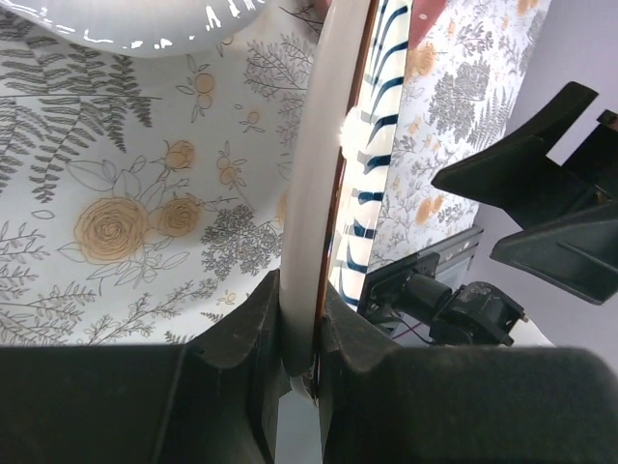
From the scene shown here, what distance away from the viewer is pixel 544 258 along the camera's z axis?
22.0cm

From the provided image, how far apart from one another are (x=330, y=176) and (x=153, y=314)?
209 mm

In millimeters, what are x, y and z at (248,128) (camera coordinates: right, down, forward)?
(-35, -72, 253)

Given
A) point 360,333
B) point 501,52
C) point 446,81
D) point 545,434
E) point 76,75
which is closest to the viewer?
point 545,434

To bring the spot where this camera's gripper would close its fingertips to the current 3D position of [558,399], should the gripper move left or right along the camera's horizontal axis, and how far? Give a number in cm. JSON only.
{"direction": "right", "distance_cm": 2.3}

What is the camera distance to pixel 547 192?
0.28 metres

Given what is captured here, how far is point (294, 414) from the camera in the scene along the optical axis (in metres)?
0.47

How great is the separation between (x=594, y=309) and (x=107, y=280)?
2.466 feet

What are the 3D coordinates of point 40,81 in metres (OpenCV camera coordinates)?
(-0.114, -0.067, 0.163)

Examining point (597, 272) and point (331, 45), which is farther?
point (597, 272)

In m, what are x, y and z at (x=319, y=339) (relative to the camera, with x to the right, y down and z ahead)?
(0.005, 0.028, 0.104)

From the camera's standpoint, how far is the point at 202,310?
0.941 feet

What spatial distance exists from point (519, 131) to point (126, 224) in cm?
27.5

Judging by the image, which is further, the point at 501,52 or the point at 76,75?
the point at 501,52

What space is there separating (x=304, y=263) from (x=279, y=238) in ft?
0.73

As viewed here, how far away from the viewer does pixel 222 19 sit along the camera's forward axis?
0.17 metres

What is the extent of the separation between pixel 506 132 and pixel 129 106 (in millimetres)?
659

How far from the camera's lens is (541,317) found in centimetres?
70.0

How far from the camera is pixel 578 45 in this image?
0.58 meters

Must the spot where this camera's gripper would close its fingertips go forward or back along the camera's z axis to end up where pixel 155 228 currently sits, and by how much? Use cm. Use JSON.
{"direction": "forward", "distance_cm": 8.2}

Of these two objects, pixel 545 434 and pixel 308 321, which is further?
pixel 308 321

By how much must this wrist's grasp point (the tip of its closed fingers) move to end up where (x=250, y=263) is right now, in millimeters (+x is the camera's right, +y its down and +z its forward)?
(-39, 4, 156)

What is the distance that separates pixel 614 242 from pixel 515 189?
0.09 meters

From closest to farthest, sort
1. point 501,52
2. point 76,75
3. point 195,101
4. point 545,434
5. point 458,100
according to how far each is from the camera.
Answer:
point 545,434 < point 76,75 < point 195,101 < point 458,100 < point 501,52

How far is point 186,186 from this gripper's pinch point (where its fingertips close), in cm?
12.1

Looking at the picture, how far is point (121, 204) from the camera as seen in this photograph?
210 mm

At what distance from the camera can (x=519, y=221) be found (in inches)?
11.49
